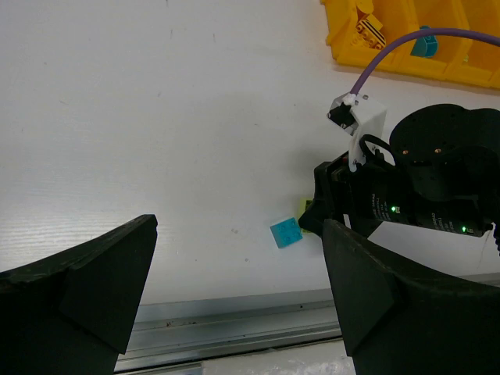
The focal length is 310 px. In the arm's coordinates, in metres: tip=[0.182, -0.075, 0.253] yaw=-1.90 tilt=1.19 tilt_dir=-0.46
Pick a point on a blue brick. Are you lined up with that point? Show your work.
Blue brick: at (287, 233)
Spot straight below the gripper: (180, 256)
Offset right in the picture: about 0.134 m
Offset up in the picture: about 0.033 m
Picture right, in the arm's axes = (cos(yaw), sin(yaw)) = (cos(-1.90), sin(-1.90)) = (-0.323, -0.946)
Picture up, in the arm's axes = (-sin(yaw), cos(yaw)) = (0.946, -0.323)
Move = offset right * picture right + offset up * picture up = 0.134 * (-0.323, -0.946) + 0.033 * (0.946, -0.323) = (-0.012, -0.137) m
Goal = tip + move = (0.182, -0.075) + (-0.012, -0.137) = (0.170, -0.212) m
Length of the move = sqrt((-0.012)^2 + (-0.137)^2) = 0.138 m
Lined up (within 0.02 m)? 0.138 >= 0.02, so no
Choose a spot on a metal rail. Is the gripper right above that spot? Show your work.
Metal rail: at (234, 324)
Spot straight below the gripper: (180, 256)
Offset right in the picture: about 0.074 m
Offset up in the picture: about -0.081 m
Picture right, in the arm's axes = (cos(yaw), sin(yaw)) = (cos(-1.90), sin(-1.90)) = (-0.323, -0.946)
Picture up, in the arm's axes = (-sin(yaw), cos(yaw)) = (0.946, -0.323)
Move = offset right * picture right + offset up * picture up = 0.074 * (-0.323, -0.946) + (-0.081) * (0.946, -0.323) = (-0.101, -0.044) m
Goal = tip + move = (0.182, -0.075) + (-0.101, -0.044) = (0.081, -0.119) m
Length of the move = sqrt((-0.101)^2 + (-0.044)^2) = 0.110 m
Lined up (within 0.02 m)? 0.110 >= 0.02, so no
